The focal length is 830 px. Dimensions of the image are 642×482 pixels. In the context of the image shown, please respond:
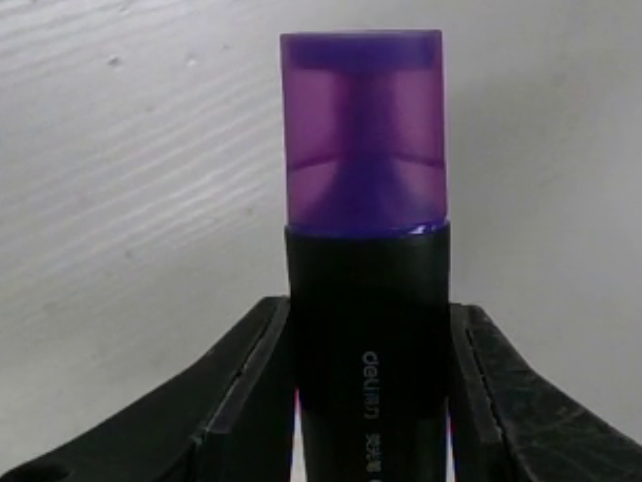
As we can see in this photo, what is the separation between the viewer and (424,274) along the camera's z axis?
133 millimetres

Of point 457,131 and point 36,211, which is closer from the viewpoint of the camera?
point 36,211

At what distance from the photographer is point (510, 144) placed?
10.63 inches

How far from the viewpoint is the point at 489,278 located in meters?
0.267

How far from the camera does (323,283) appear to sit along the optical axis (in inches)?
5.19

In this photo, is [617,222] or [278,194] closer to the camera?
[278,194]

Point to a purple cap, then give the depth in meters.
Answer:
(363, 133), 0.127 meters

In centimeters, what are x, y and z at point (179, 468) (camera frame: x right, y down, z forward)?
(-1.3, 2.1, 7.6)

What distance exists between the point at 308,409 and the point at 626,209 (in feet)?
0.631

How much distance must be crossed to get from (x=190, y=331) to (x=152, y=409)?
0.441 ft

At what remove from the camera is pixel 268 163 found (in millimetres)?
238

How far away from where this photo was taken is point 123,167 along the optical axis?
0.732ft

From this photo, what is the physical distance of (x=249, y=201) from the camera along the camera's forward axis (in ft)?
0.775

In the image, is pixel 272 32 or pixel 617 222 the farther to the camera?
pixel 617 222

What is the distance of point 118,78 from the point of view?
0.222m

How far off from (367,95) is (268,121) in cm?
11.5

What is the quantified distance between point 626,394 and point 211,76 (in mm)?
184

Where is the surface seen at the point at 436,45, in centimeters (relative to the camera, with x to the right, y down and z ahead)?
(1.9, -3.2, 13.1)
